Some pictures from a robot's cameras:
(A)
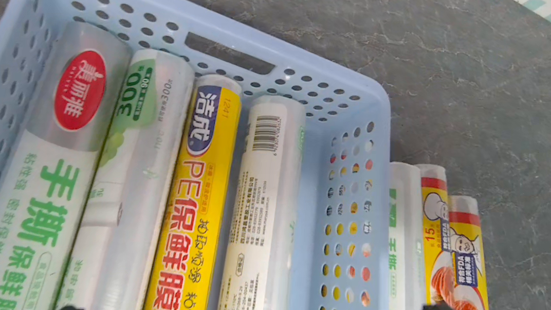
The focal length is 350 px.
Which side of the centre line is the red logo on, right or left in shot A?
left
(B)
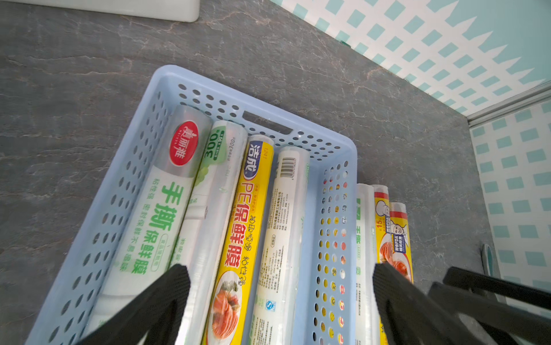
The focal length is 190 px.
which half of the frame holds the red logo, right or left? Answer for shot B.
left
